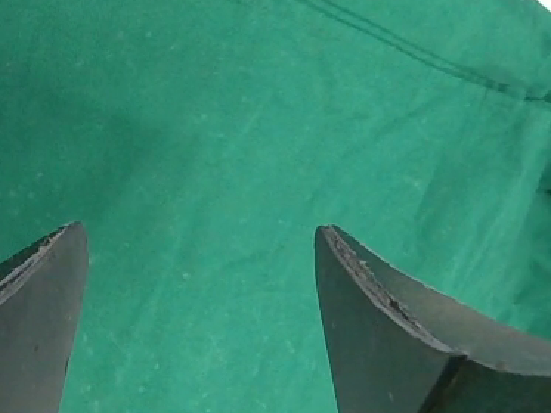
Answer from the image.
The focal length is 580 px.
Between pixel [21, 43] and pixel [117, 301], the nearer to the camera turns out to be pixel [21, 43].
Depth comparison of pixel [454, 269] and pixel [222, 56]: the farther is pixel [454, 269].
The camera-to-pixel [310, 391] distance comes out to thirty-four centimetres.
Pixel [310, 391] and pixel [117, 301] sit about sixteen centimetres from each other.
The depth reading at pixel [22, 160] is seventeen centimetres.
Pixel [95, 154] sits eighteen centimetres from the camera.
